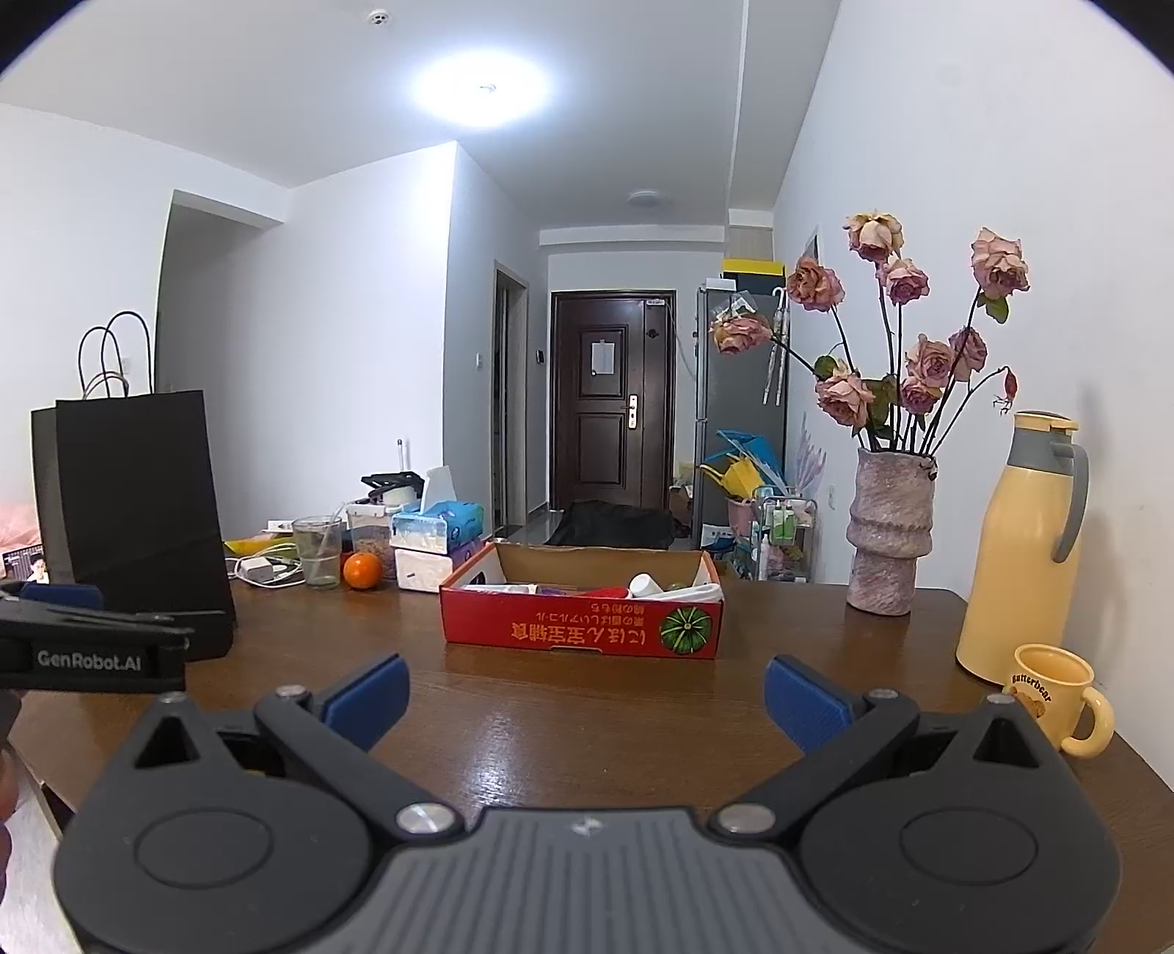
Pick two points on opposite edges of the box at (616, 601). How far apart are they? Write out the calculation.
Real size: about 32.4 cm
Edges: (440, 594), (723, 606)
Apparent size = sqrt((723 - 440)^2 + (606 - 594)^2) = 283 px
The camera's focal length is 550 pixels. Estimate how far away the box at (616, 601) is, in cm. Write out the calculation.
Distance = focal length * real size / apparent size = 550 * 32.4 / 283 = 63.0 cm
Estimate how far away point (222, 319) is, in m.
3.179
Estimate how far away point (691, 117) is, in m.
2.389
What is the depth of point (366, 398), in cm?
309.2
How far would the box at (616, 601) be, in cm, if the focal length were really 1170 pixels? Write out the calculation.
Distance = focal length * real size / apparent size = 1170 * 32.4 / 283 = 134.0 cm
